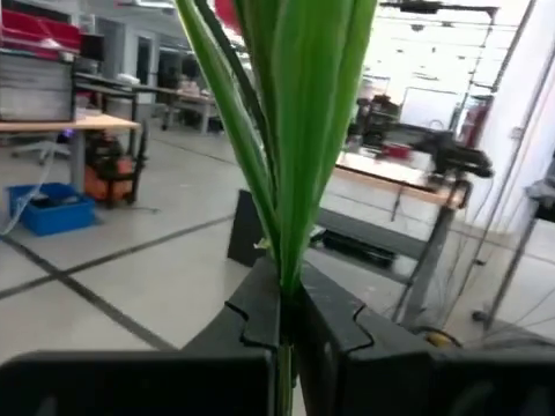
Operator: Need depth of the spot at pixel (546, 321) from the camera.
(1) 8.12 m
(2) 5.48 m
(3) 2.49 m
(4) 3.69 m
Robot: (3) 2.49 m
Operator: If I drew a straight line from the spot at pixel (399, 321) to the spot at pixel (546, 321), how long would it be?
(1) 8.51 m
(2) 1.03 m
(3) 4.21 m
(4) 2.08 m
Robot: (2) 1.03 m
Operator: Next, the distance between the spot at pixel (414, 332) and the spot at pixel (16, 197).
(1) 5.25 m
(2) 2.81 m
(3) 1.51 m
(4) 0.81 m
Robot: (2) 2.81 m
